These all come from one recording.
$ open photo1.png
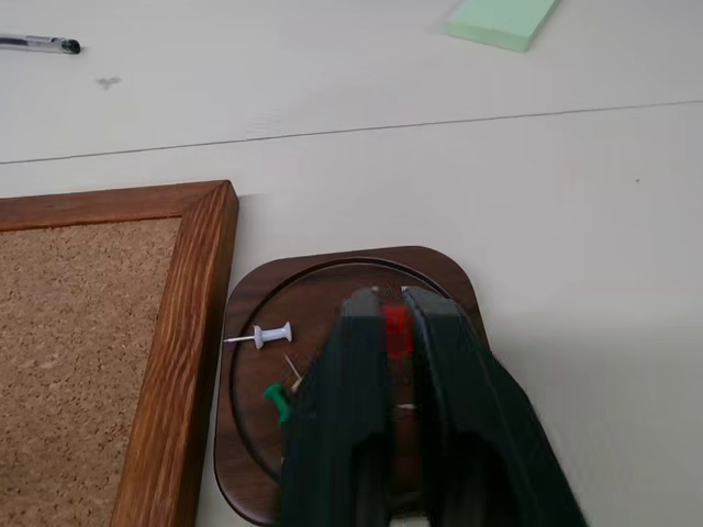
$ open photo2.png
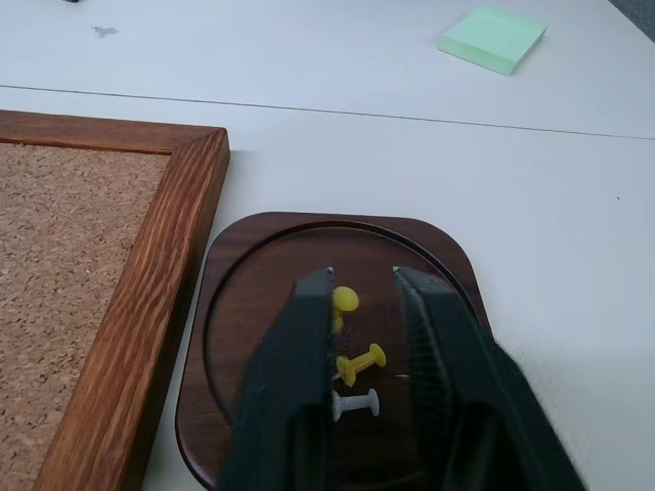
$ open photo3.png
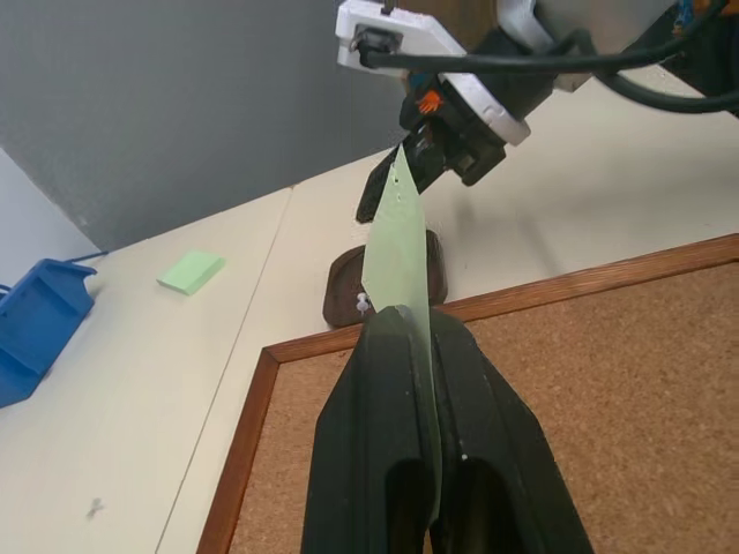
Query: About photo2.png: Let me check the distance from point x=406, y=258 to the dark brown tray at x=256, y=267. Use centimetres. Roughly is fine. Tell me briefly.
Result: It's about 5 cm.
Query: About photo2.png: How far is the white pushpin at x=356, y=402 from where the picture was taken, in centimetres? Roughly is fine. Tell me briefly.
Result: Roughly 11 cm.
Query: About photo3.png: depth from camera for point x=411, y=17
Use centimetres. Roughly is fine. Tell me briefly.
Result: I'd say 22 cm.
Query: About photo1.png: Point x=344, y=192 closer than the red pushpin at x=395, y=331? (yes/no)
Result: No
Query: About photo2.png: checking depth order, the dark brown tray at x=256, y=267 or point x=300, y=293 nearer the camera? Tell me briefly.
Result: I'd say point x=300, y=293.
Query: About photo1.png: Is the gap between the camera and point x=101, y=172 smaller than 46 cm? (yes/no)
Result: Yes
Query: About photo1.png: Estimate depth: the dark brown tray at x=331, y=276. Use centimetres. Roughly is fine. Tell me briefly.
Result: Maybe 16 cm.
